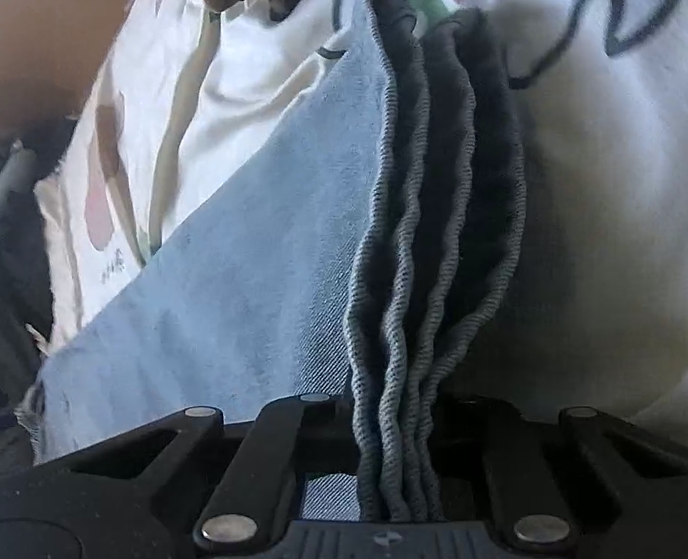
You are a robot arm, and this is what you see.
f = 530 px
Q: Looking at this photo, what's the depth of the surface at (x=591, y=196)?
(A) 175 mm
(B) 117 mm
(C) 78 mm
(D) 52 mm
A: (B)
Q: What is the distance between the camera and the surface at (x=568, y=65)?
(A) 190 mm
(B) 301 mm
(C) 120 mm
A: (C)
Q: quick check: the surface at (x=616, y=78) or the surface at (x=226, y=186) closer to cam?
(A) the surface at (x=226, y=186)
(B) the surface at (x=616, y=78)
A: (B)
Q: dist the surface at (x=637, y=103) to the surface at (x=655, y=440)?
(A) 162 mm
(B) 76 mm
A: (B)
